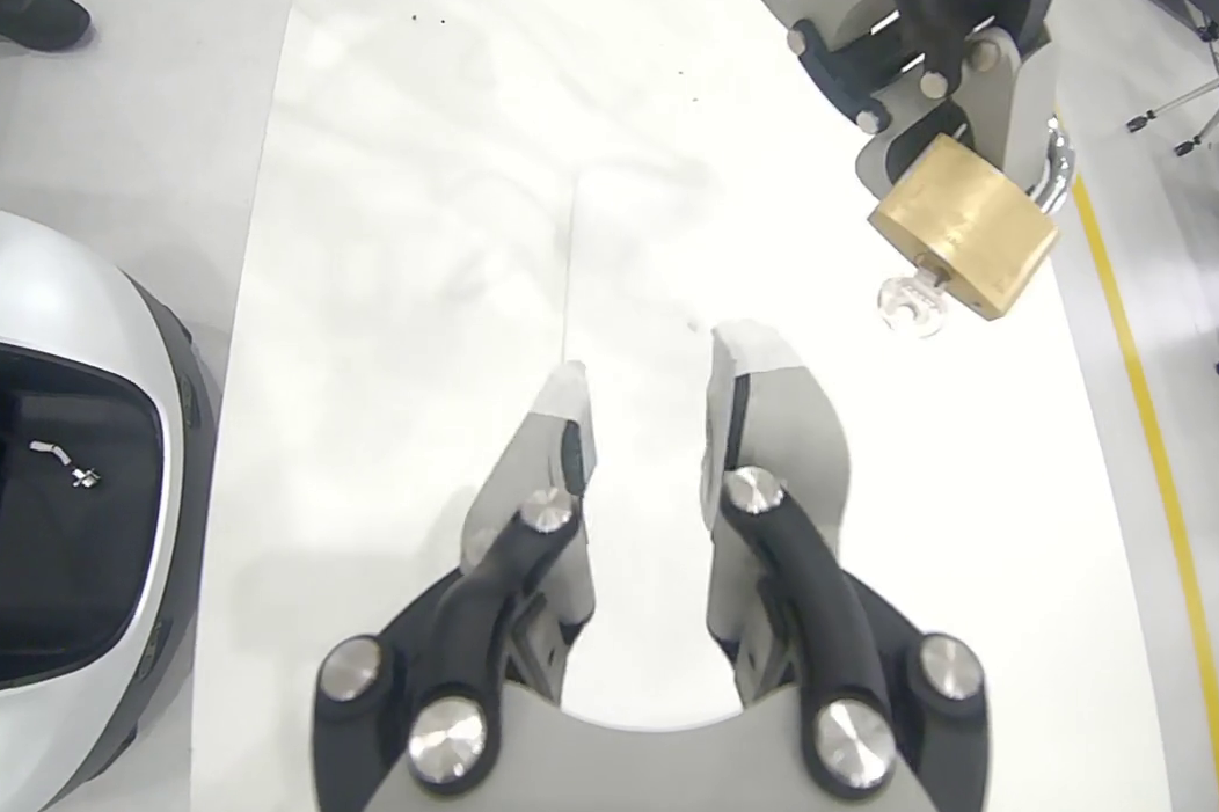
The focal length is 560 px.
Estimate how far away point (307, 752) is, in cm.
21.7
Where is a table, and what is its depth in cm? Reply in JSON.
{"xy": [411, 243], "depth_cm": 29.3}
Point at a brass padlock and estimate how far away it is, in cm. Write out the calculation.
Pixel: (962, 241)
Edge pixels: (924, 150), (1052, 248)
Apparent span = sqrt((1052 - 924)**2 + (248 - 150)**2) = 161 px
Actual span ~ 4.5 cm
Distance = focal length * actual span / apparent span = 560 * 4.5 / 161 = 15.7 cm
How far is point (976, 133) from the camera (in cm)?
15.3
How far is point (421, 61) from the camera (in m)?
0.325
